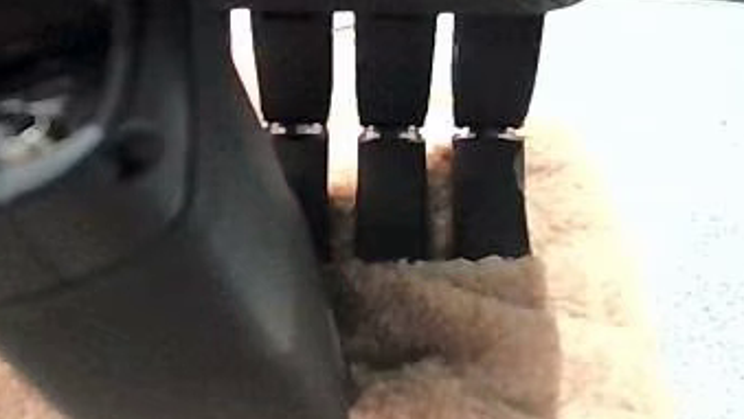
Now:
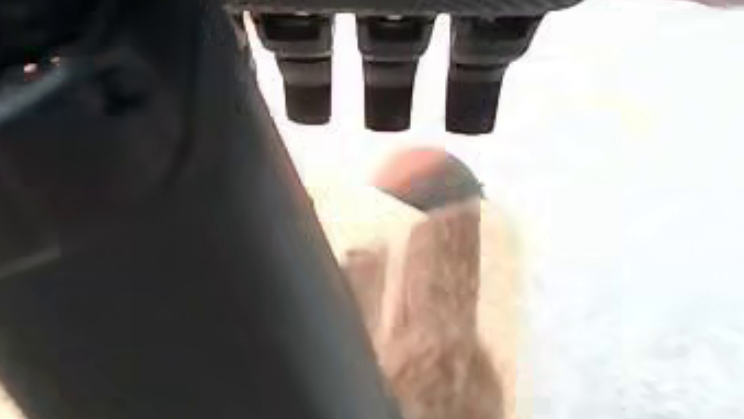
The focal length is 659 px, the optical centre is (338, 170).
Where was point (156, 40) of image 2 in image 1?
on the gripper
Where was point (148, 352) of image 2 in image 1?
on the gripper
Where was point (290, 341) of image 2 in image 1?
moved
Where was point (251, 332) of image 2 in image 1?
on the gripper
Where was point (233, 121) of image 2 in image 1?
on the gripper
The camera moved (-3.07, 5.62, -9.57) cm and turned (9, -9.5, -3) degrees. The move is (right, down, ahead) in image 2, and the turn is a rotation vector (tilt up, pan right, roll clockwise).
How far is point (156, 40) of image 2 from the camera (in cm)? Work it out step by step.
In image 1: it moves with the camera, so can't triangulate
Estimated depth ≈ 5.5 cm
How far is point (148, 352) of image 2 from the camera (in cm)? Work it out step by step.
In image 1: it moves with the camera, so can't triangulate
Estimated depth ≈ 6.6 cm
